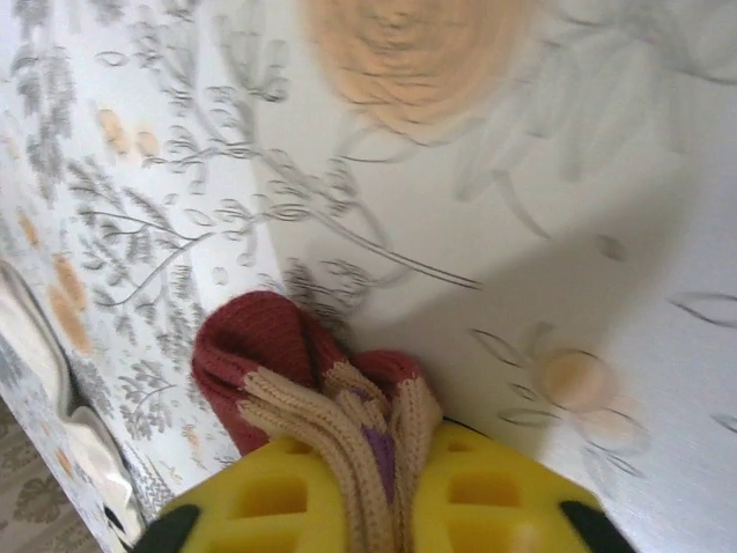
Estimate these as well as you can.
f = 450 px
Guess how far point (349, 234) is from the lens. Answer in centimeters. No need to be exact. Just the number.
9
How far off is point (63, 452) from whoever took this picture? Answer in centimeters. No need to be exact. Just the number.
47
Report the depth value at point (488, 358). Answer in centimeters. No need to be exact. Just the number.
8
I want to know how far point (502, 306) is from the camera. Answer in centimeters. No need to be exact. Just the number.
8
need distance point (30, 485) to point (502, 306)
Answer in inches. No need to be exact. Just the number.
32
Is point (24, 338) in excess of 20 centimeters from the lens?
yep
